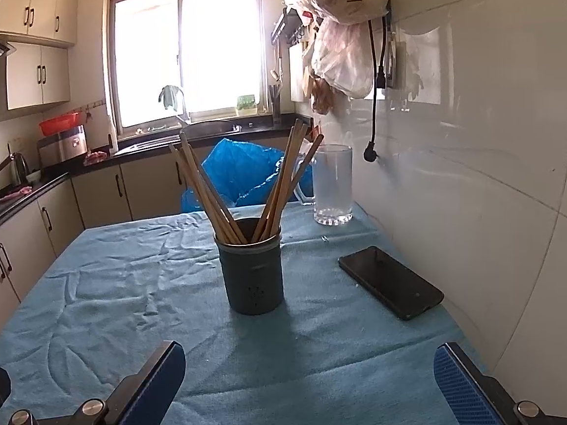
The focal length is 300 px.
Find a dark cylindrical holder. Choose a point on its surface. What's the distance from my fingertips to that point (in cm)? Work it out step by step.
Where the fingertips would meet: at (311, 339), depth ≈ 12.9 cm
Dark cylindrical holder: at (250, 267), depth ≈ 34.1 cm
Forward = object depth - fingertip depth = 34.1 - 12.9 = 21.2 cm
Right of the fingertips ≈ -6.8 cm
Down from the fingertips ≈ -2.4 cm
Straight-line distance = sqrt(forward^2 + right^2 + down^2) = sqrt(21.2^2 + (-6.8)^2 + (-2.4)^2) = 22.4 cm
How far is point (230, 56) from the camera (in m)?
1.740
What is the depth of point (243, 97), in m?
1.892
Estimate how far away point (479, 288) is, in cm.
45.9
